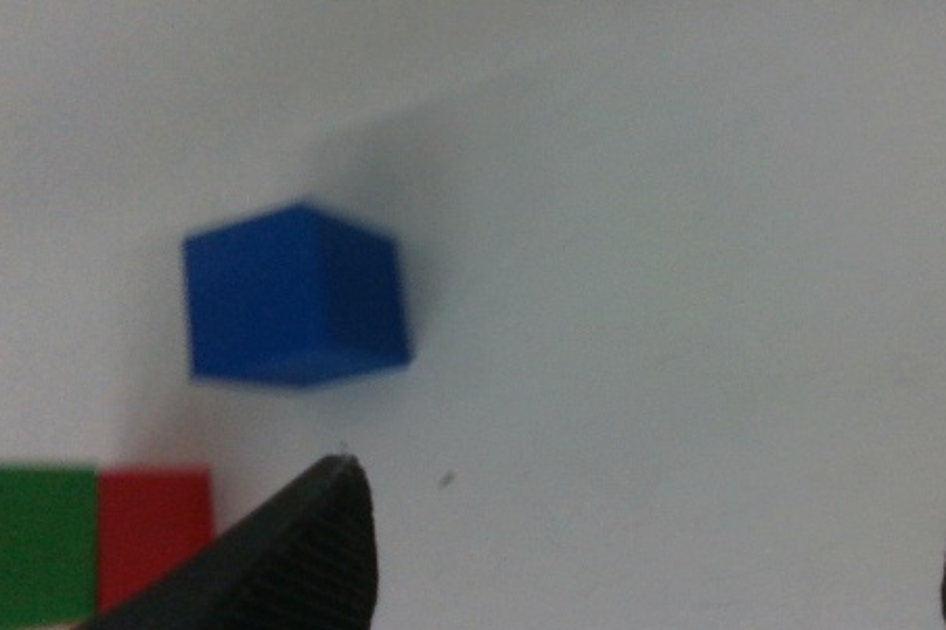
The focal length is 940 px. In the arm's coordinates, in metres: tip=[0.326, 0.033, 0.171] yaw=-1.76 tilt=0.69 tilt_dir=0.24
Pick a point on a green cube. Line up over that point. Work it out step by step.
Green cube: at (13, 543)
Where the gripper would land: (825, 540)
Error right in the image ≈ -0.209 m
Error up in the image ≈ 0.000 m
Image right, in the arm's axes = (cos(yaw), sin(yaw)) = (cos(-1.76), sin(-1.76)) = (-0.188, -0.982)
Image up, in the arm's axes = (-sin(yaw), cos(yaw)) = (0.982, -0.188)
Move = error right × image right + error up × image up = -0.209 × (-0.188, -0.982) + 0.000 × (0.982, -0.188) = (0.039, 0.205) m
Target = tip + move = (0.326, 0.033) + (0.039, 0.205) = (0.365, 0.238) m
Length of the move = √(0.039² + 0.205²) = 0.209 m
Already lined up (within 0.02 m)? 0.209 ≥ 0.02, so no
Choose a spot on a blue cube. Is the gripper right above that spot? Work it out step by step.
Blue cube: at (291, 294)
Where the gripper would land: (825, 540)
Error right in the image ≈ -0.153 m
Error up in the image ≈ 0.075 m
Image right, in the arm's axes = (cos(yaw), sin(yaw)) = (cos(-1.76), sin(-1.76)) = (-0.188, -0.982)
Image up, in the arm's axes = (-sin(yaw), cos(yaw)) = (0.982, -0.188)
Move = error right × image right + error up × image up = -0.153 × (-0.188, -0.982) + 0.075 × (0.982, -0.188) = (0.102, 0.136) m
Target = tip + move = (0.326, 0.033) + (0.102, 0.136) = (0.428, 0.169) m
Length of the move = √(0.102² + 0.136²) = 0.170 m
Lined up (within 0.02 m)? 0.170 ≥ 0.02, so no
